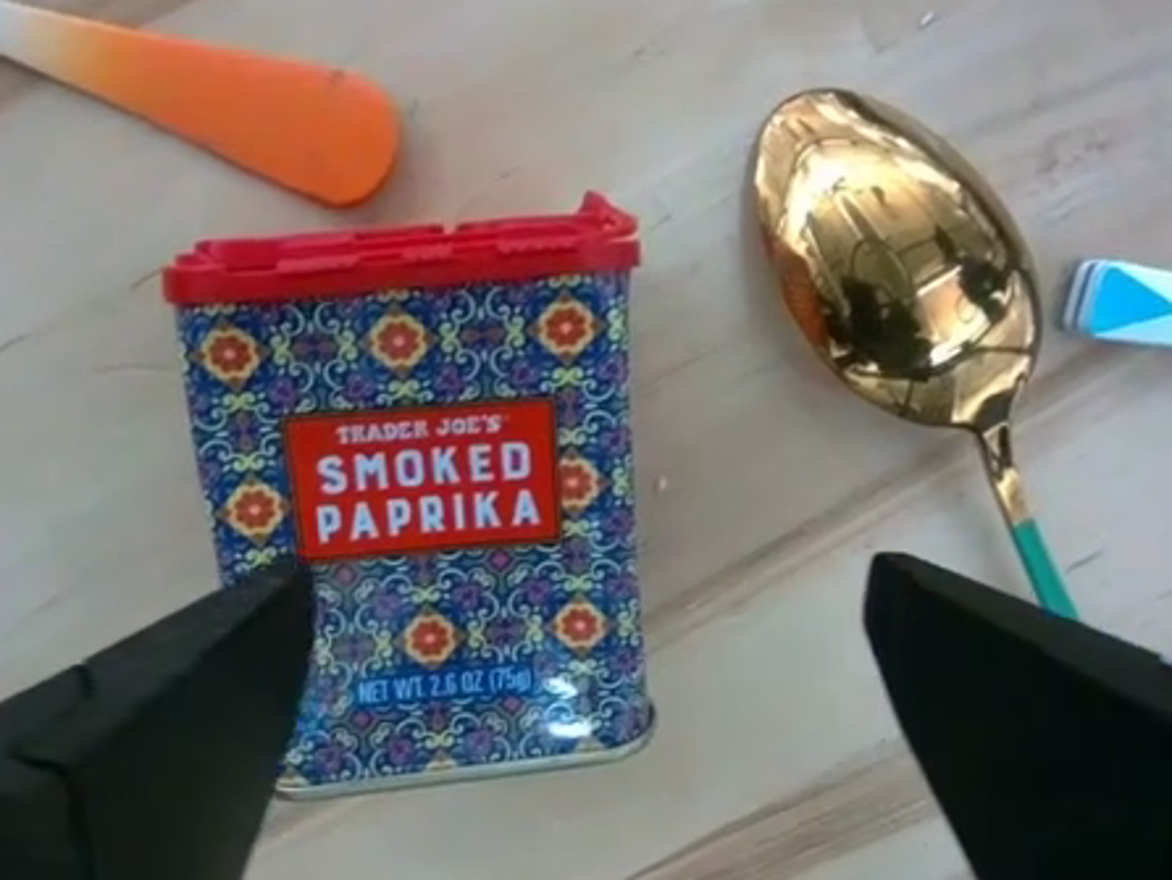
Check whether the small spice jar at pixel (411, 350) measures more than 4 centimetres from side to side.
Yes.

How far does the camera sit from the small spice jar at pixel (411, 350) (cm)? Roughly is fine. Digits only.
11

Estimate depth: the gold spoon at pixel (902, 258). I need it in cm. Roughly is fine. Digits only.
15

